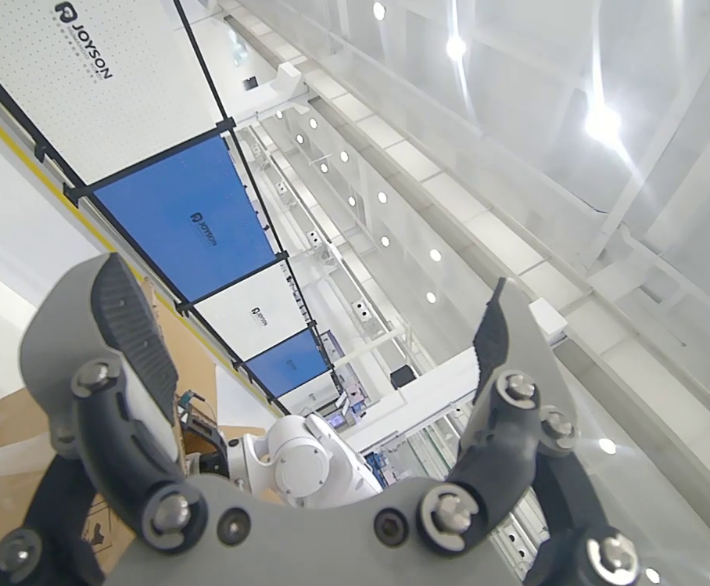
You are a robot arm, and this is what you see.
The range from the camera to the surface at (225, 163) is 247.8cm.
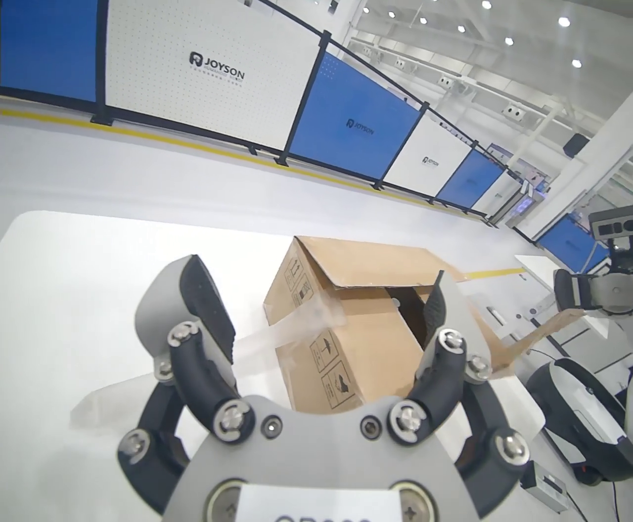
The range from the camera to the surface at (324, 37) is 180.2cm.
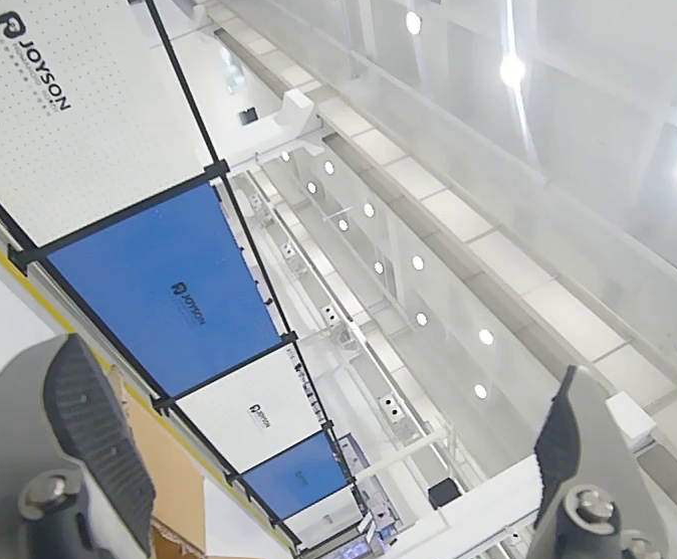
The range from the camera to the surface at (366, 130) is 774.3cm.
